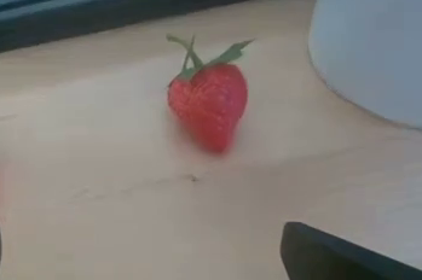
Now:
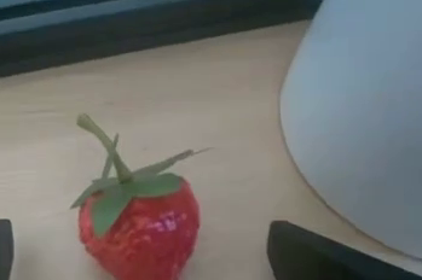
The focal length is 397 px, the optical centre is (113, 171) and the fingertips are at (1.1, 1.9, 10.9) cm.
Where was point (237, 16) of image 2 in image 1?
out of view
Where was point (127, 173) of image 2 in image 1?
[201, 64]
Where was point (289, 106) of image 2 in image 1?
[315, 35]
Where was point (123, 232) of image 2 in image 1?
[199, 87]
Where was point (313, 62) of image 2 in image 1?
[332, 0]
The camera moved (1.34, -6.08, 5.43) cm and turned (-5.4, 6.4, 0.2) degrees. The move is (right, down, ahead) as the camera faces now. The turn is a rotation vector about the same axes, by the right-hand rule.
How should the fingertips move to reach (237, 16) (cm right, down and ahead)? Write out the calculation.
Match in image 1: out of view, so can't triangulate
Depth by eye ~ 14.8 cm
Right of the camera = (x - centre x) * depth / focal length = (237 - 113) * 14.8 / 397 = 4.6 cm
Down from the camera = (y - centre y) * depth / focal length = (16 - 171) * 14.8 / 397 = -5.8 cm
From the fingertips = (right, down, depth) - fingertips = (4.6, -5.8, 14.8) - (1.1, 1.9, 10.9) = (3.5, -7.7, 3.9) cm
Between the fingers? no
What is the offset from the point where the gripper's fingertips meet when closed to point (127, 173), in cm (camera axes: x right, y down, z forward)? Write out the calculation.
Match in image 1: (201, 64)
Lens distortion: small
With the camera's turn undone = (201, 64) rotated by (5.4, -6.4, -0.2) degrees = (157, 25)
Parallax in y = 25 - 173 = -148 px
Pixels from centre = 25 - 171 = -146 px
Depth = (focal length * move down - pixels from centre * move ahead) / parallax = (397 * (-6.08) - (-146) * 5.43) / (-148) = (-2413.76 - (-792.78)) / (-148) = -1620.98 / (-148) = 11.0 cm
Right of the camera = (x - centre x) * depth / focal length = (127 - 113) * 11.0 / 397 = 0.4 cm
Down from the camera = (y - centre y) * depth / focal length = (173 - 171) * 11.0 / 397 = 0.1 cm
From the fingertips = (right, down, depth) - fingertips = (0.4, 0.1, 11.0) - (1.1, 1.9, 10.9) = (-0.7, -1.8, 0.1) cm
Between the fingers? maybe
